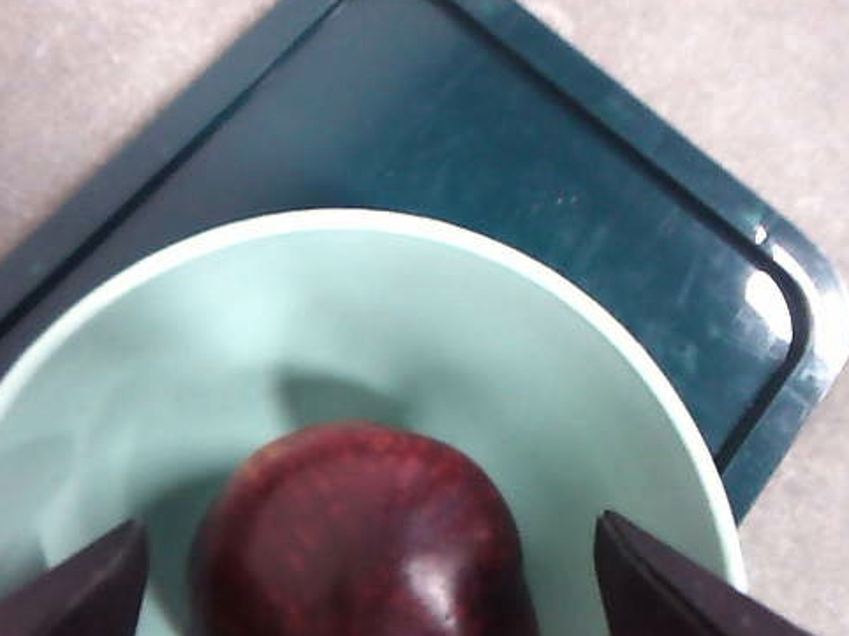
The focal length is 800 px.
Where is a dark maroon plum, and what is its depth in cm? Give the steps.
Position in the image: (361, 592)
Edges: (192, 595), (529, 595)
Apparent size = 529 − 192 = 337 px
Actual size ≈ 5.3 cm
Depth = focal length × actual size ÷ apparent size = 800 × 5.3 ÷ 337 = 12.6 cm
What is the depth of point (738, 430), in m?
0.19
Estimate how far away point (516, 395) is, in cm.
15.9
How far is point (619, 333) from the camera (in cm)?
13.4
